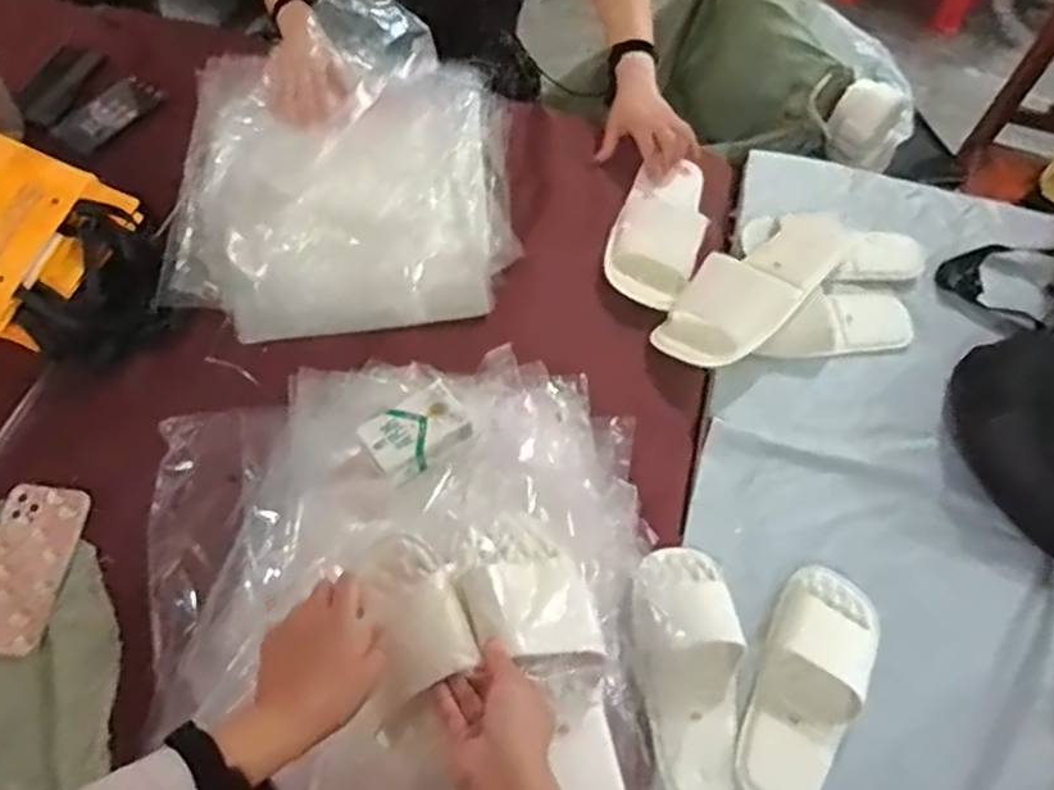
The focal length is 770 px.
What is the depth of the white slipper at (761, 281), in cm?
93.2
